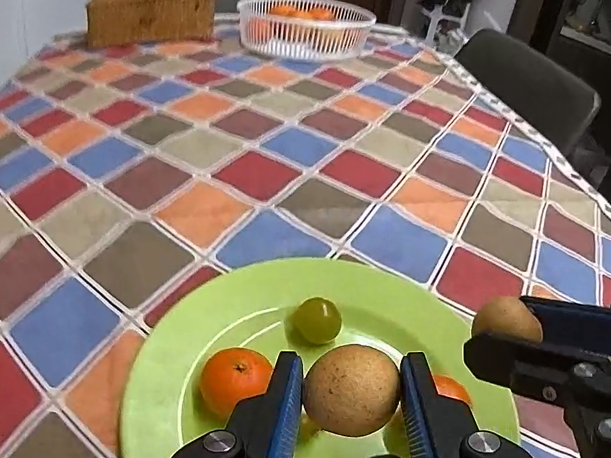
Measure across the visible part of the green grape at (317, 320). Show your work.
Physical size ≈ 3.1 cm
Edge pixels: (298, 340), (334, 304)
Size in the image = √((334 - 298)² + (340 - 304)²) = 51 px
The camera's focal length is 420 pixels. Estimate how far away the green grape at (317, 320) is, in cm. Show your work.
Distance = focal length × physical size / size in the image = 420 × 3.1 / 51 = 25.5 cm
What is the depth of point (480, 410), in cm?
22.7
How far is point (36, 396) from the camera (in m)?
0.190
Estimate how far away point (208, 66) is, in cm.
58.1
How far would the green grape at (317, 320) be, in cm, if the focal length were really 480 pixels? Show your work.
Distance = focal length × physical size / size in the image = 480 × 3.1 / 51 = 29.2 cm
